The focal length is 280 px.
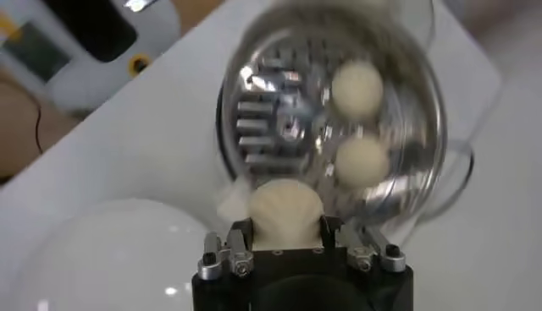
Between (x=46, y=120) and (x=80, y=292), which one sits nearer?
(x=80, y=292)

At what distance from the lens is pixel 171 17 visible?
1.00 m

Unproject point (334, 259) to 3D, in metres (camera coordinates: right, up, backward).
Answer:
(0.034, -0.055, -0.155)

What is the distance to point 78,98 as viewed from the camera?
86.8cm

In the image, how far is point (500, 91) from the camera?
71.2 cm

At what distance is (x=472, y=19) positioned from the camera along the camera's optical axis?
3.328ft

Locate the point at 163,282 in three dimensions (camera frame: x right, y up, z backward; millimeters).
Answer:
(-178, -198, -449)

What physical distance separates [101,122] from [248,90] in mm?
259

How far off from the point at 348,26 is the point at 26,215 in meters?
0.54

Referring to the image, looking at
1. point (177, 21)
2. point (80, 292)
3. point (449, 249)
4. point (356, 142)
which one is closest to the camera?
point (356, 142)

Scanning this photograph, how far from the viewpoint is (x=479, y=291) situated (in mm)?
581

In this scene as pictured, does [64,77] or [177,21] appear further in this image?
[177,21]

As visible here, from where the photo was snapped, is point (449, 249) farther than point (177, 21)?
No

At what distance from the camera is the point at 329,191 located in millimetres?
389

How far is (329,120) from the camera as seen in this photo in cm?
39.9

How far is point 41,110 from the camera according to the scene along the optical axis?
3.318 feet

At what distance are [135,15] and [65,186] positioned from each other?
770 mm

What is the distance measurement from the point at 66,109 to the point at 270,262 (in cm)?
98.1

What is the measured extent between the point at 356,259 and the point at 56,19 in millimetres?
1130

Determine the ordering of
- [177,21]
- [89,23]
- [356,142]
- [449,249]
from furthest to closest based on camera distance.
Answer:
[177,21] → [89,23] → [449,249] → [356,142]

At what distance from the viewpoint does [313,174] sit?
38.6 centimetres

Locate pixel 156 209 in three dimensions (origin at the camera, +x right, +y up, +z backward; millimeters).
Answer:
(-187, -78, -445)

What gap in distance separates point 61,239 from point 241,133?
31.6 cm
